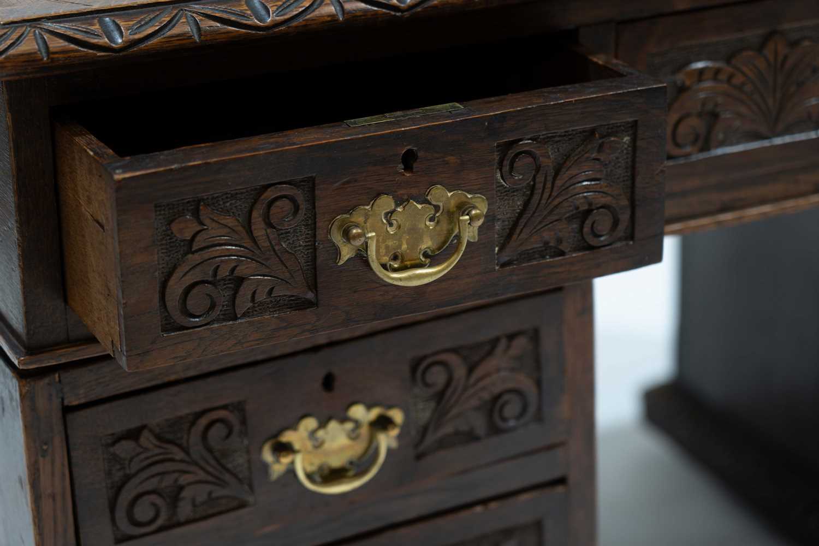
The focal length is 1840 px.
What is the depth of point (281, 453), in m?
1.182
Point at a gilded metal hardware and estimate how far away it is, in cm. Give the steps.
Location: (410, 233)
Edge pixels: (338, 248), (484, 217)
Span in the image = √((484 − 338)² + (248 − 217)²) = 149 px
Physical span ≈ 8.6 cm
Depth = focal length × physical span ÷ span in the image = 1840 × 8.6 ÷ 149 = 106.2 cm
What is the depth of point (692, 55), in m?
1.238
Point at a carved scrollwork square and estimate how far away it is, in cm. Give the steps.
Location: (237, 255)
Edge pixels: (161, 286), (314, 223)
Span in the image = √((314 − 161)² + (286 − 223)²) = 165 px
Physical span ≈ 9.2 cm
Depth = focal length × physical span ÷ span in the image = 1840 × 9.2 ÷ 165 = 102.6 cm
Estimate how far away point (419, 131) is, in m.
1.035
